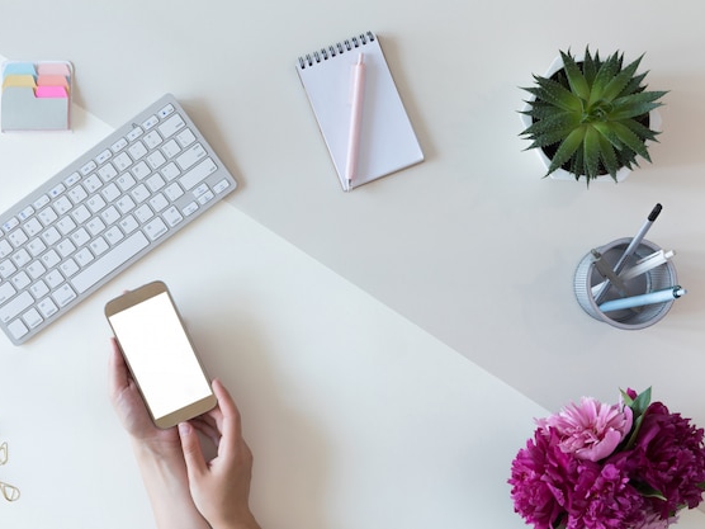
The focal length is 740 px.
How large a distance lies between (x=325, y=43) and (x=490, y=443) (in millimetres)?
550

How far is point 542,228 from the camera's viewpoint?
96 centimetres

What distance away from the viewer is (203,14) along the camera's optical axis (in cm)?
94

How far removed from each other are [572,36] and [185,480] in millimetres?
749

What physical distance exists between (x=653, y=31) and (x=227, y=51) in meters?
0.55

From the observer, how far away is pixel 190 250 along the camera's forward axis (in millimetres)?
932

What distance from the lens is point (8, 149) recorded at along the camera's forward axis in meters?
0.92

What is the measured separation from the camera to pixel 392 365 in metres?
0.94

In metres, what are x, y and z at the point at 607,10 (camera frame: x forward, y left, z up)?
(0.97, -0.33, 0.33)

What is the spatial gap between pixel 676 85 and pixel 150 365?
0.76 metres

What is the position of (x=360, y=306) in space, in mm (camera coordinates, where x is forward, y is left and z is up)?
(938, -10, -53)

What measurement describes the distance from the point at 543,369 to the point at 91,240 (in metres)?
0.59

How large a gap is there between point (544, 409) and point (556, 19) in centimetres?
50

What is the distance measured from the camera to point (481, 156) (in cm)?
96

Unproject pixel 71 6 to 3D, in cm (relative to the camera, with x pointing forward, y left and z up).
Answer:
(93, 35, 32)

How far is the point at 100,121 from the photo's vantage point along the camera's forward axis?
934 mm

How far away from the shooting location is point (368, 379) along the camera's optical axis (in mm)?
937

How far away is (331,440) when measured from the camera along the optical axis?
93 cm
